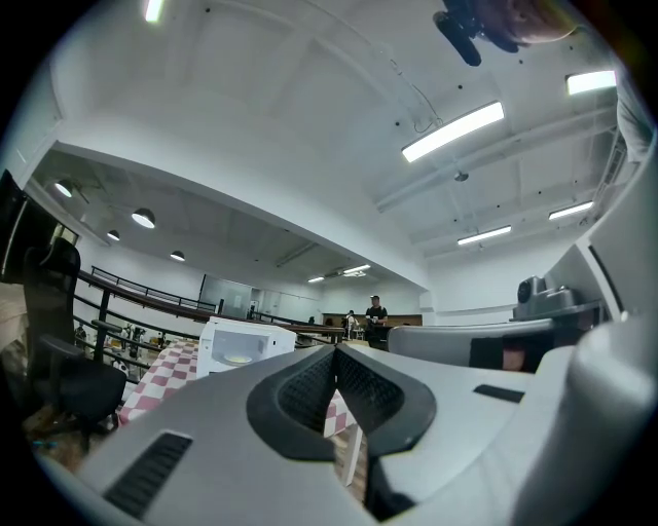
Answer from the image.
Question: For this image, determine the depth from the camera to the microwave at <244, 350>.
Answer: 0.76 meters

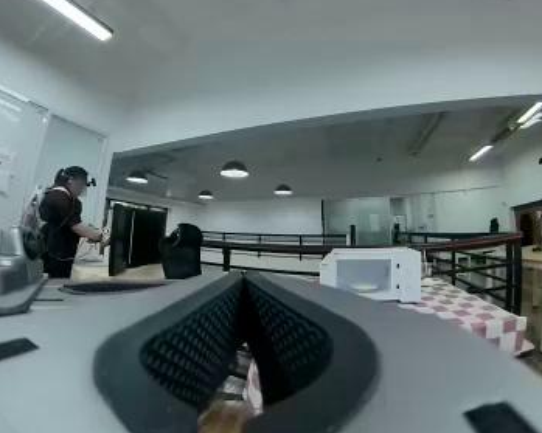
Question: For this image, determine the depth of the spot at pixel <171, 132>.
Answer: 2.64 meters

